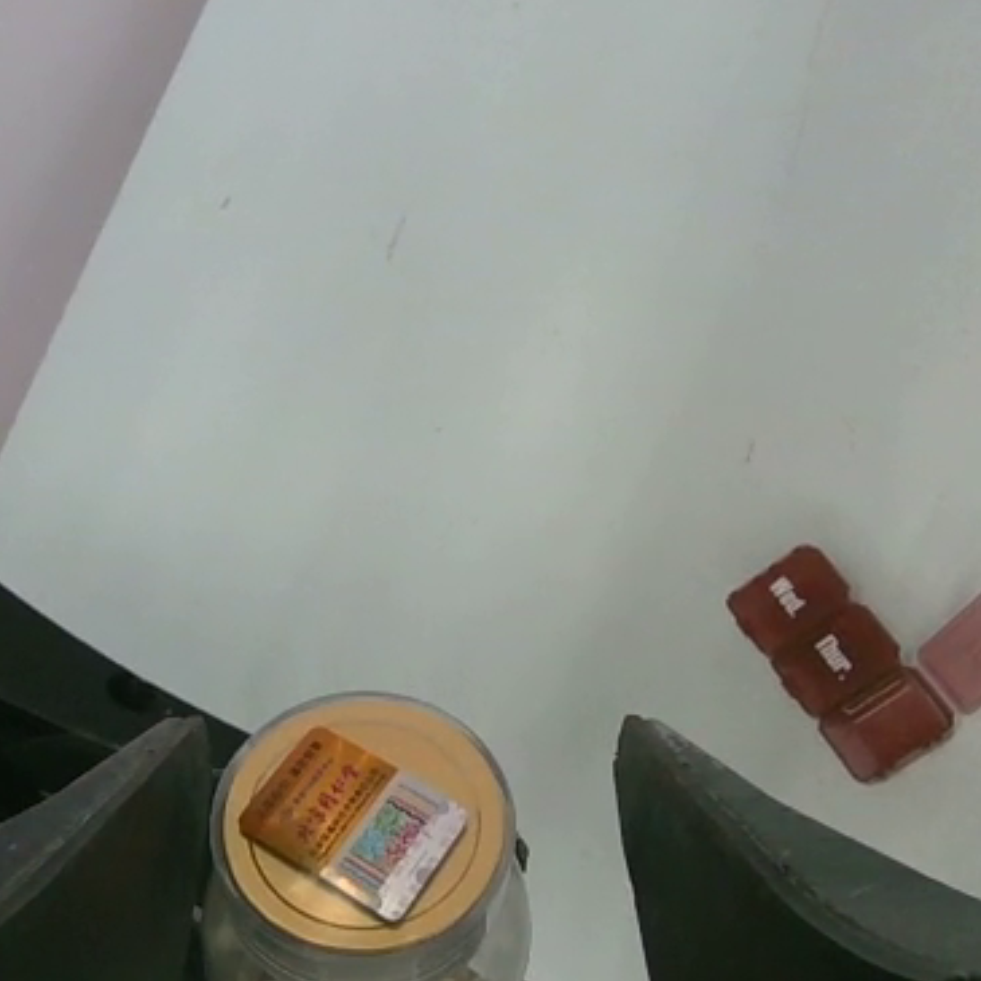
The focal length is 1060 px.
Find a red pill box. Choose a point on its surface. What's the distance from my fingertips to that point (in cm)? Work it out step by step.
Where the fingertips would meet: at (409, 747), depth ≈ 14.9 cm
Red pill box: at (796, 592), depth ≈ 39.1 cm
Forward = object depth − fingertip depth = 39.1 − 14.9 = 24.2 cm
Right of the fingertips ≈ 14.2 cm
Down from the fingertips ≈ -3.0 cm
Total distance = √(forward² + right² + down²) = √(24.2² + 14.2² + (-3.0)²) = 28.2 cm
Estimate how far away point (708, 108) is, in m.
0.49
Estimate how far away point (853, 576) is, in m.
0.41
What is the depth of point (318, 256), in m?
0.59
